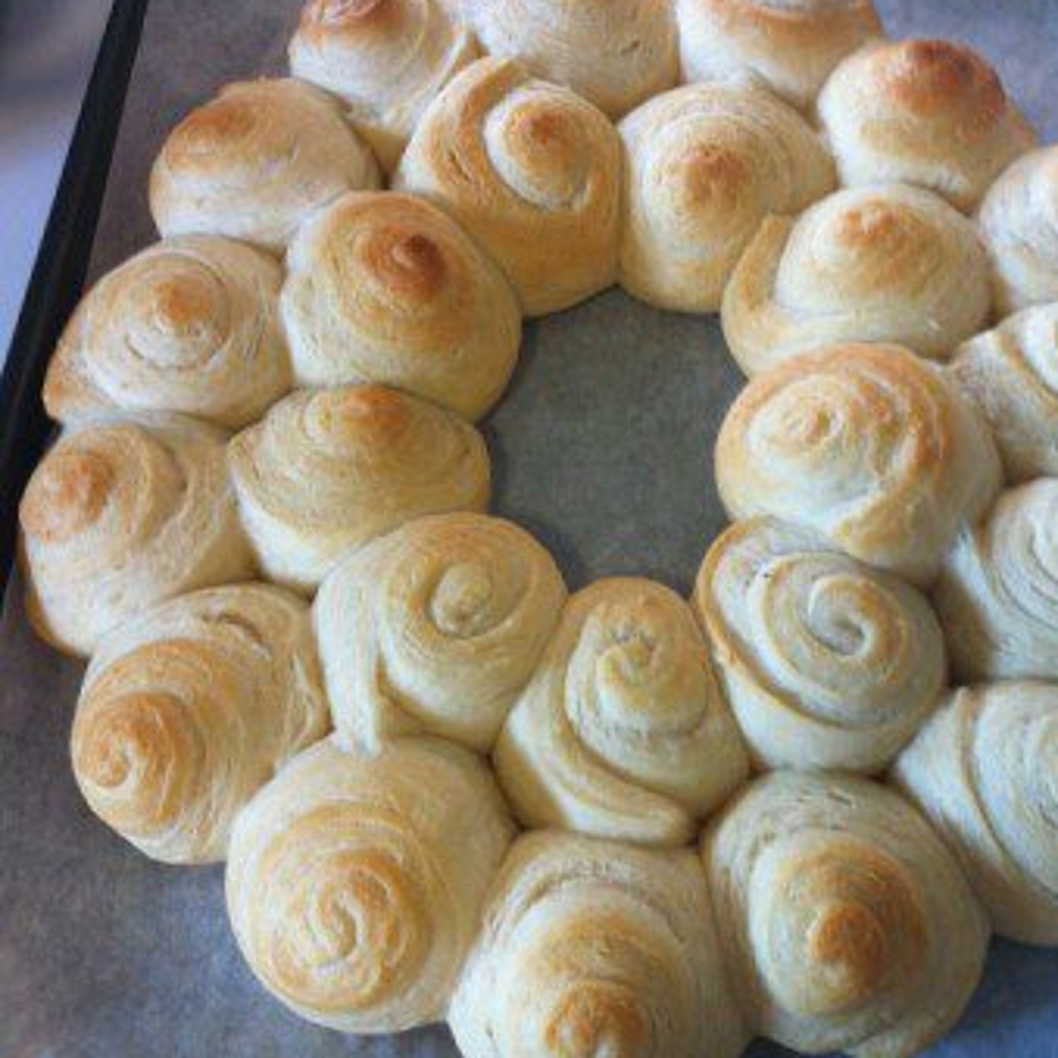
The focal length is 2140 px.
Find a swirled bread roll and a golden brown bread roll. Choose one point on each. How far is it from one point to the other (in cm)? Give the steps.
Swirled bread roll: at (366, 881), depth ≈ 56.1 cm
Golden brown bread roll: at (597, 984), depth ≈ 55.0 cm
Gap in the image plane ≈ 6.5 cm
Depth gap = 56.1 - 55.0 = 1.1 cm
Distance = √(gap in the image plane² + depth gap²) = √(6.5² + 1.1²) = 6.6 cm
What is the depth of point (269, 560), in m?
0.631
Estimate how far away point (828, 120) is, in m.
0.696
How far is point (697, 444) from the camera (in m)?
0.677
